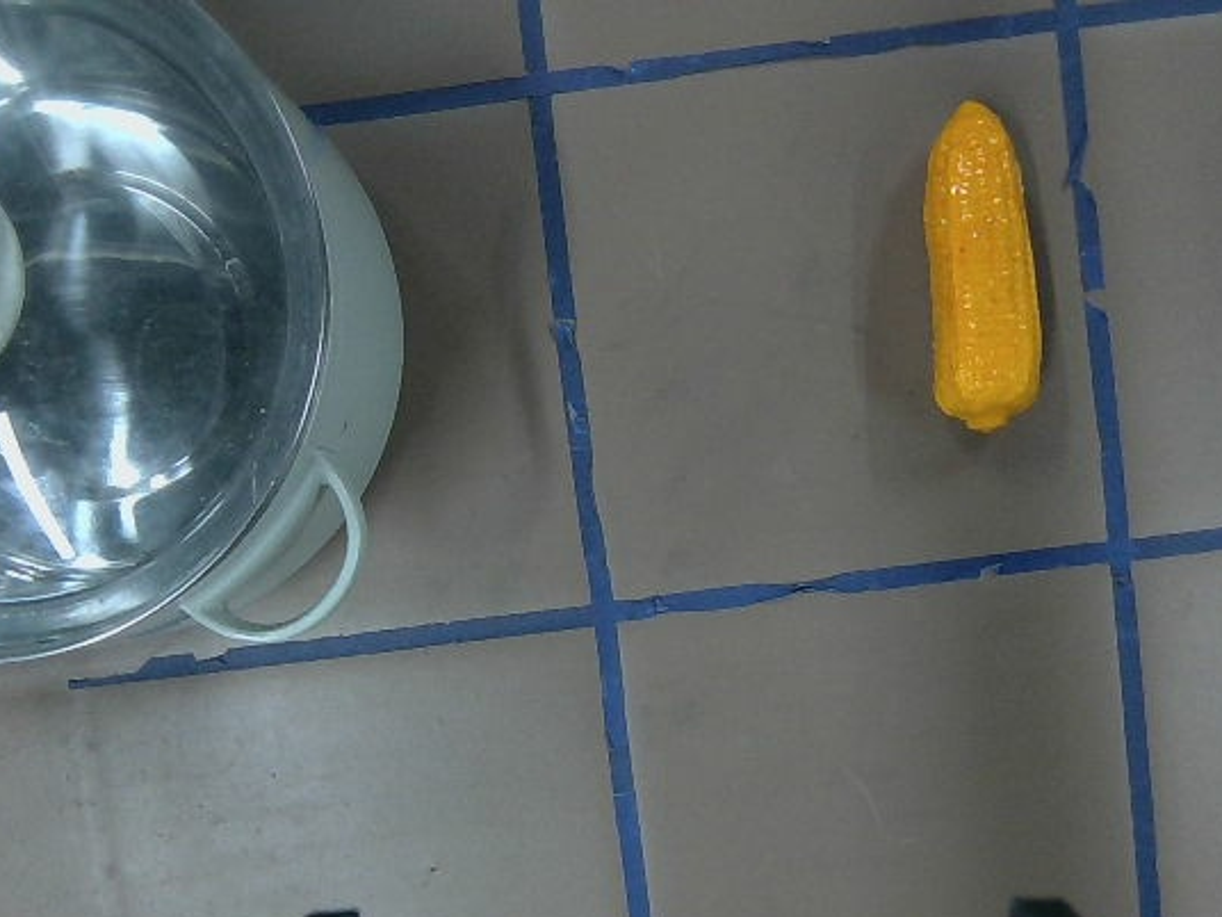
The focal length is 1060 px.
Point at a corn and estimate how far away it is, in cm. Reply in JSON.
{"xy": [983, 263], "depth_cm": 43.8}
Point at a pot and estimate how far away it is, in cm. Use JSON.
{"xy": [96, 345], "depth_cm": 37.1}
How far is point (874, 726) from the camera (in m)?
0.487
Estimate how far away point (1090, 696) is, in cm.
48.5
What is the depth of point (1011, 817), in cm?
48.9
